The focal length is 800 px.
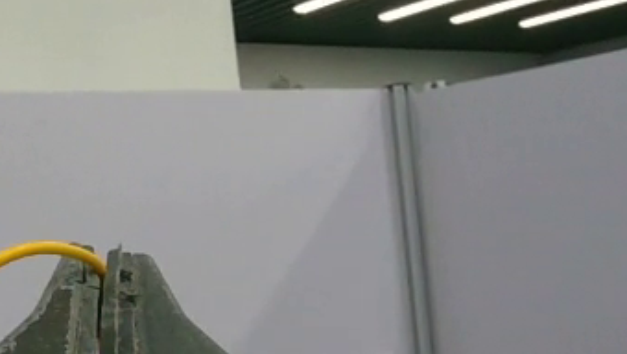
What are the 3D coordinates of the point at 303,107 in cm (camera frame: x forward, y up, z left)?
(103.9, 8.8, 1.7)

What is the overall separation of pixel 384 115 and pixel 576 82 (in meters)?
0.247

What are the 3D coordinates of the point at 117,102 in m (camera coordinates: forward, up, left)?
(0.859, 0.083, 0.216)

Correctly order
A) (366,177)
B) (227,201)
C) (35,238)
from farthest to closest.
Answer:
1. (366,177)
2. (227,201)
3. (35,238)

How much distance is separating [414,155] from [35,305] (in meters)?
0.572

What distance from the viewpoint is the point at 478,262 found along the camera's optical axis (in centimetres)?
108.7

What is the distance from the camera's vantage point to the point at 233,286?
0.948 m

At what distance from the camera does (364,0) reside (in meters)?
4.568

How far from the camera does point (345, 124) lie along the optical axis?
42.69 inches

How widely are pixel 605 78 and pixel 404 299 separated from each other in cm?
37.7

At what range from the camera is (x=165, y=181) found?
0.895 metres

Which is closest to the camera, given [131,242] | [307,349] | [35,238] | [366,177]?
[35,238]

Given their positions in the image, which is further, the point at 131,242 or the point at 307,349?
the point at 307,349

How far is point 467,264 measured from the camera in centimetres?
109.8

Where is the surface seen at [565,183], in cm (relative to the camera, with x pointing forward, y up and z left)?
(100.2, -0.7, -27.8)

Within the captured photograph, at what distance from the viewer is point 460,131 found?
1.090 metres

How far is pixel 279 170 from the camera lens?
1.006m

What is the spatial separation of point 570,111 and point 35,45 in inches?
24.05

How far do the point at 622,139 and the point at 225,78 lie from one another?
0.454 m

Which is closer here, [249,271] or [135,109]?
[135,109]

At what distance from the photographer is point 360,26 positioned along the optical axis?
4.849m

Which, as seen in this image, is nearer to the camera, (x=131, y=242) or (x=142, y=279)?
(x=142, y=279)

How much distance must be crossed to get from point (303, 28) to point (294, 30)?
0.212 ft
